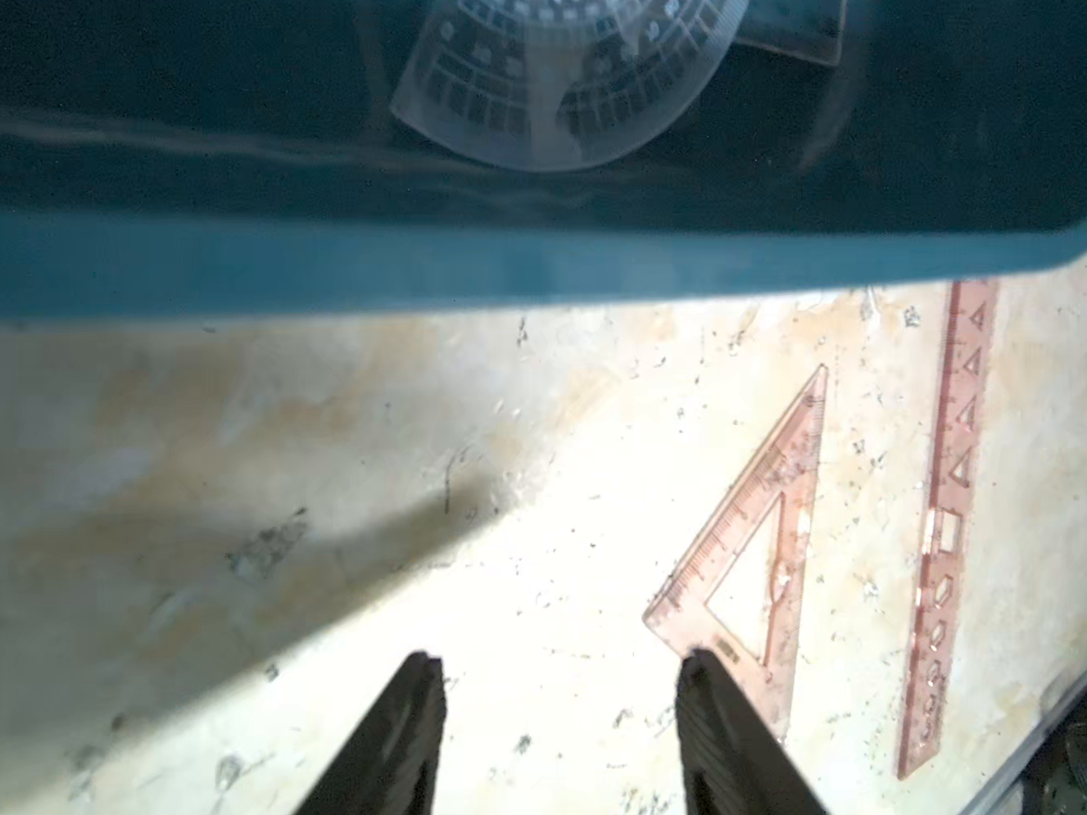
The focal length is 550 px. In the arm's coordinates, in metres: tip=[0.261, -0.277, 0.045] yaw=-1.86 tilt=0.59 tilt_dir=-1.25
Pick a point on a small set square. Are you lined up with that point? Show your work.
Small set square: pixel (787, 568)
Where the gripper would land: (499, 583)
Error right in the image ≈ 0.097 m
Error up in the image ≈ -0.021 m (measured in the arm's xy plane; from this camera angle, the point appears above the landing spot)
Image right, in the arm's axes = (cos(yaw), sin(yaw)) = (cos(-1.86), sin(-1.86)) = (-0.285, -0.958)
Image up, in the arm's axes = (-sin(yaw), cos(yaw)) = (0.958, -0.285)
Move = error right × image right + error up × image up = 0.097 × (-0.285, -0.958) + (-0.021) × (0.958, -0.285) = (-0.048, -0.087) m
Target = tip + move = (0.261, -0.277) + (-0.048, -0.087) = (0.213, -0.364) m
Length of the move = √((-0.048)² + (-0.087)²) = 0.099 m
Lined up (within 0.02 m)? 0.099 ≥ 0.02, so no
